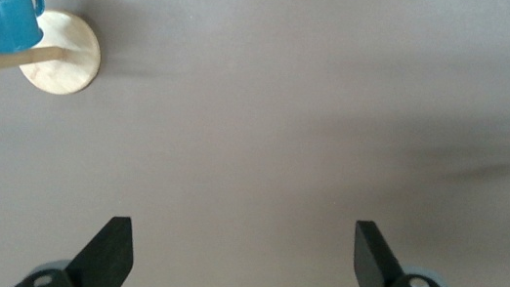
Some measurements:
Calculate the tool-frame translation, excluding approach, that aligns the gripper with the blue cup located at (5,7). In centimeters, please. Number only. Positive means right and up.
-29.3, 14.4
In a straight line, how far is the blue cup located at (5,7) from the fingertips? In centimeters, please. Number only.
43.1
